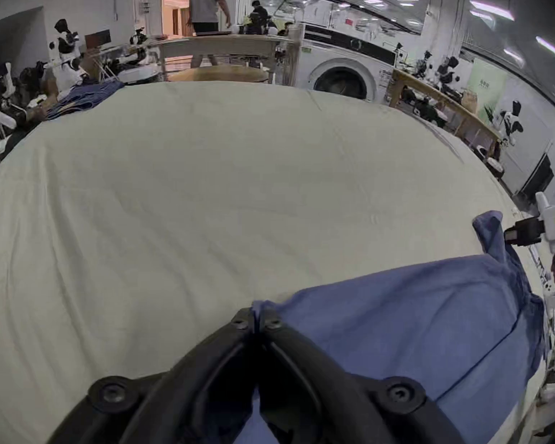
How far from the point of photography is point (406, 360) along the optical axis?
13.7cm

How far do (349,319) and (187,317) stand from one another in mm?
135

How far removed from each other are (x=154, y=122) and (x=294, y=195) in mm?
331

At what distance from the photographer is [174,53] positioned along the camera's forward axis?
0.860 meters

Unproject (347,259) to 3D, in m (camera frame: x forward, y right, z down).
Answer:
(0.210, 0.075, 0.040)

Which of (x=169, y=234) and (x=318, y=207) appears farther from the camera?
(x=318, y=207)

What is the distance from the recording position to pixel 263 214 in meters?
0.228

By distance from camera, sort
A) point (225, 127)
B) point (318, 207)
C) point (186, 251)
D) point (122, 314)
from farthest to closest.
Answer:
1. point (225, 127)
2. point (318, 207)
3. point (186, 251)
4. point (122, 314)

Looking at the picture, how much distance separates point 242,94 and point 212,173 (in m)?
0.379

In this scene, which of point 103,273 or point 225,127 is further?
point 225,127

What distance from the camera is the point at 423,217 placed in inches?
11.04

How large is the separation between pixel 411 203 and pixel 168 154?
396 mm

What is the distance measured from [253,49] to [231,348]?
1367 mm

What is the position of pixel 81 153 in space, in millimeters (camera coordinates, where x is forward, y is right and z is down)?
(243, -355, -127)

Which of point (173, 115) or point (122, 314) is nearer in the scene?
point (122, 314)

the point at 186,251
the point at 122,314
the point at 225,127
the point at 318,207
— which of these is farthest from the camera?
the point at 225,127

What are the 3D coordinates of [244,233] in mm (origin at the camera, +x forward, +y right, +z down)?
(208, -34, 12)

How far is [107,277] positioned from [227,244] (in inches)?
4.97

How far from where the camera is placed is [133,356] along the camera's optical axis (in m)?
0.112

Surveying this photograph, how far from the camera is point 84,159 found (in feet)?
0.771

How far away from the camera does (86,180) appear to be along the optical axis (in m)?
0.209

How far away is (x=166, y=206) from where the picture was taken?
0.210 meters

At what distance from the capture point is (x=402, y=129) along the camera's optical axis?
54.3cm
